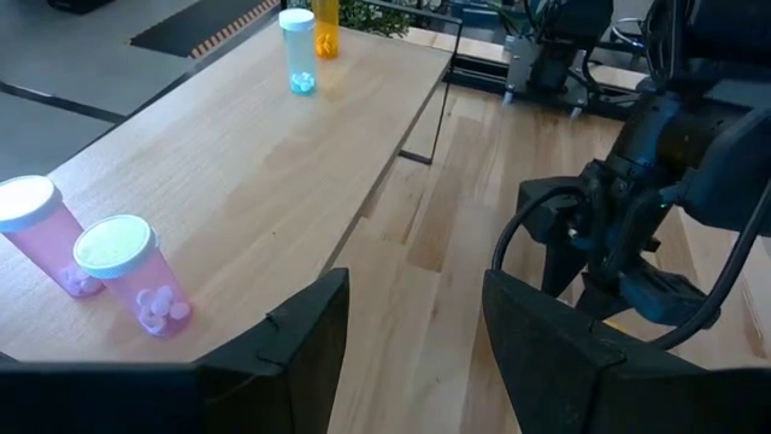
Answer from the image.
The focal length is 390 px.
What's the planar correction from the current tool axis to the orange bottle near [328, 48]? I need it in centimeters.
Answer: 6.9 left / 8.3 up
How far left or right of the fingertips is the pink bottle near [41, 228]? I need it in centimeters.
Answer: 15.5 left
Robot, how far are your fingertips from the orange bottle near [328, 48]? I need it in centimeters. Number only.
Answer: 33.1
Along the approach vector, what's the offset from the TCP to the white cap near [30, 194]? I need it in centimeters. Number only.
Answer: 5.5
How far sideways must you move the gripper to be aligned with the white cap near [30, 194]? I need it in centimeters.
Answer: 15.7 left
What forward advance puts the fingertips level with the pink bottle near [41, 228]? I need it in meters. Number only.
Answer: 0.053
